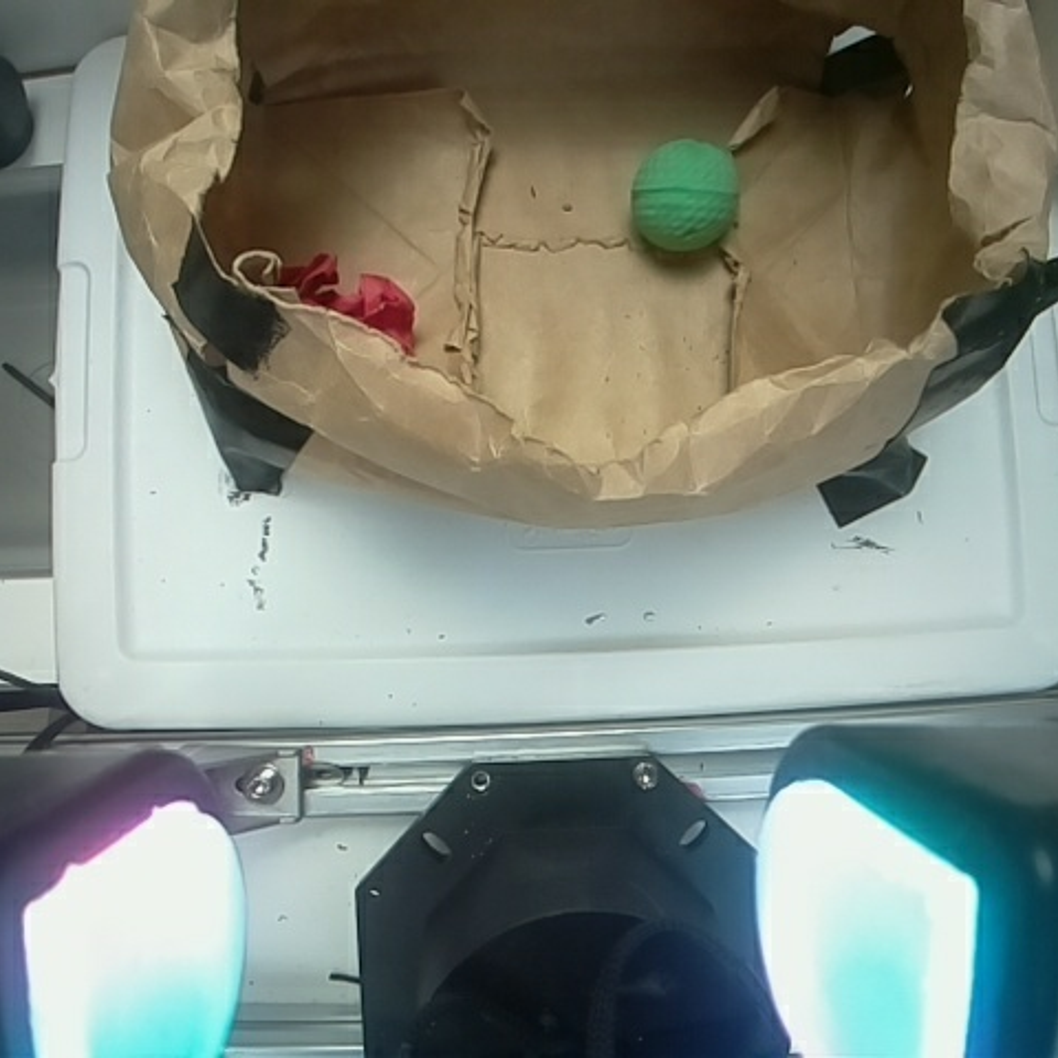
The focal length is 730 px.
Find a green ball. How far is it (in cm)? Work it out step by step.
Position in the image: (686, 181)
Opposite edges: (684, 139), (684, 250)
Apparent size = 250 − 139 = 111 px
Actual size ≈ 4.0 cm
Distance from the camera = focal length × actual size / apparent size = 730 × 4.0 / 111 = 26.3 cm
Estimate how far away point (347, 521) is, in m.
0.284
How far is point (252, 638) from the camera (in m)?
0.282
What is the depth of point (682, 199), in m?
0.264
